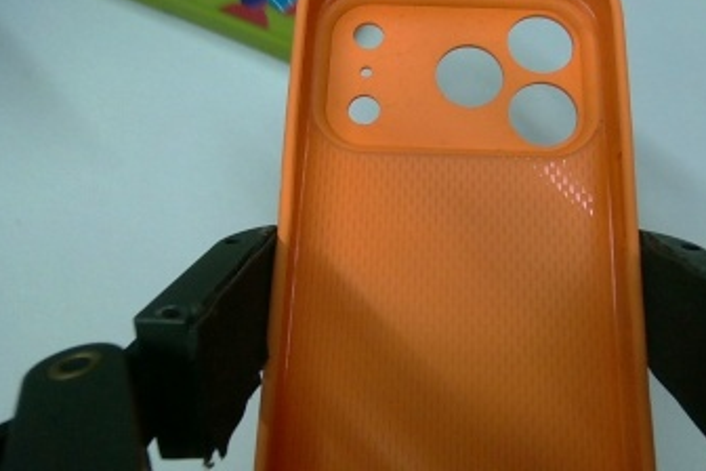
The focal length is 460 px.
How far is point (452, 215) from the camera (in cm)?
8.9
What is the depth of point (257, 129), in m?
0.199
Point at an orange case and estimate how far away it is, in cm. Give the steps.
Location: (459, 360)
Edge pixels: (280, 218), (635, 218)
Apparent size = 635 - 280 = 355 px
Physical size ≈ 6.6 cm
Depth = focal length * physical size / apparent size = 460 * 6.6 / 355 = 8.6 cm
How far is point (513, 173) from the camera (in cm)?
9.2
